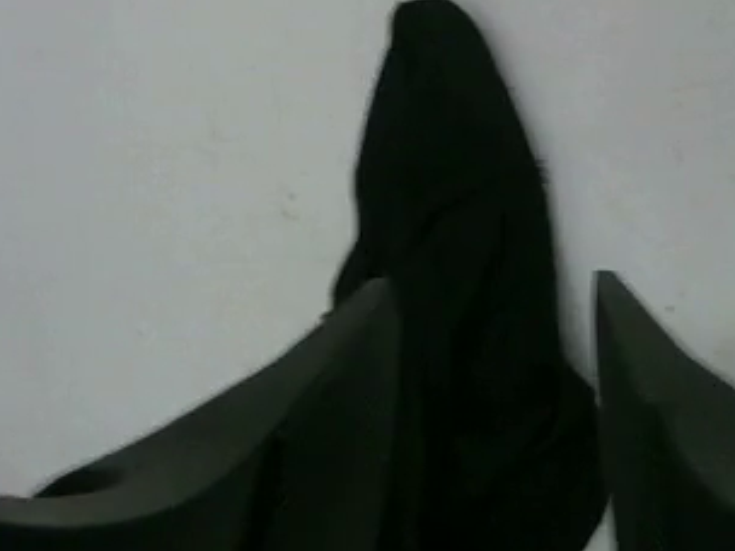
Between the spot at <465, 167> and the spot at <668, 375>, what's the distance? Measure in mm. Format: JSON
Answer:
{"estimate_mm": 221}
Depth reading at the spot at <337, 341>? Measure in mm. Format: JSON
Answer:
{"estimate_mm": 118}
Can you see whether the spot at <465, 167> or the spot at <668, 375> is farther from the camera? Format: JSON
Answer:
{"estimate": "spot at <465, 167>"}
